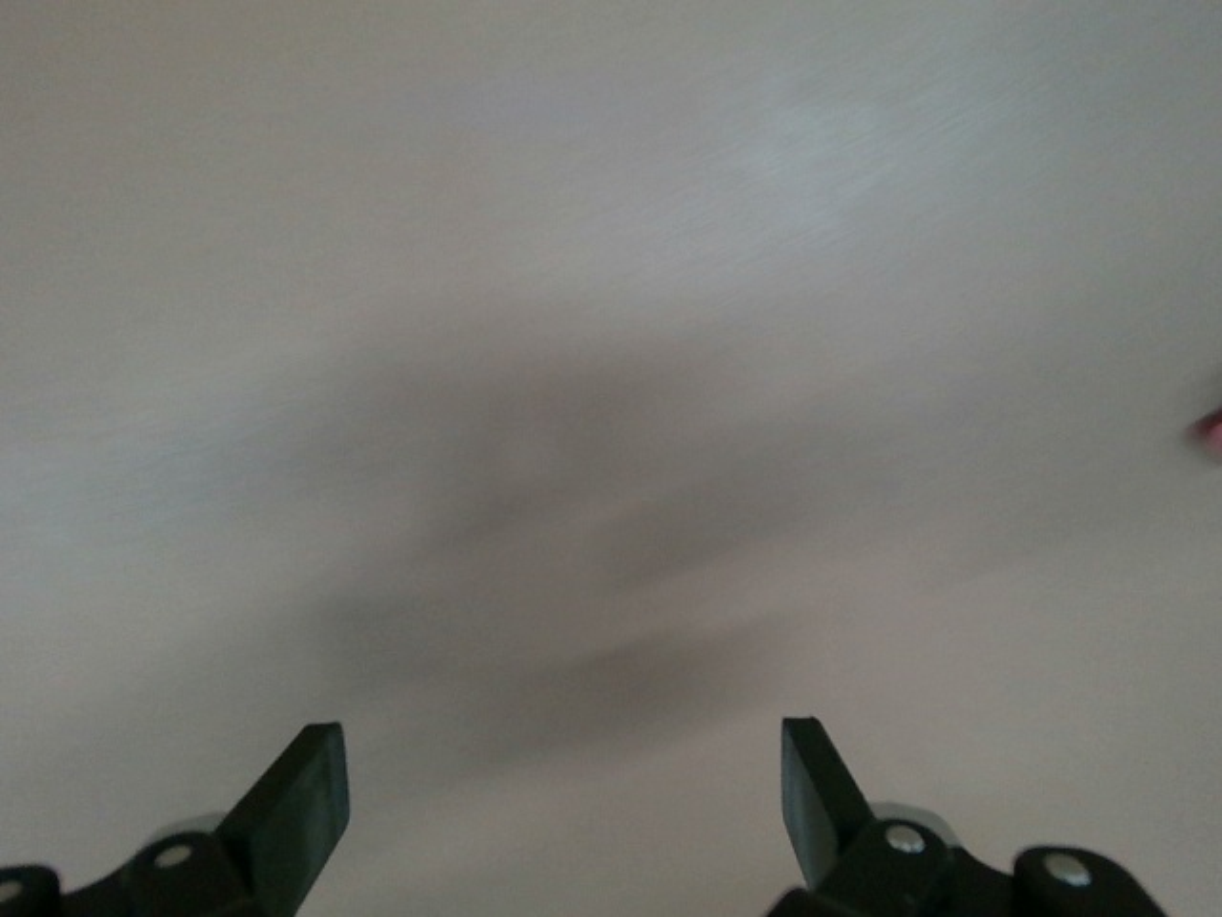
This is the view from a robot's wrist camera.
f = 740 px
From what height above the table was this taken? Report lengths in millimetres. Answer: 209mm
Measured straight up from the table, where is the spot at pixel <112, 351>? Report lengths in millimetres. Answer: 0mm
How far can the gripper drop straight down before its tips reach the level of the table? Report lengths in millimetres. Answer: 62mm
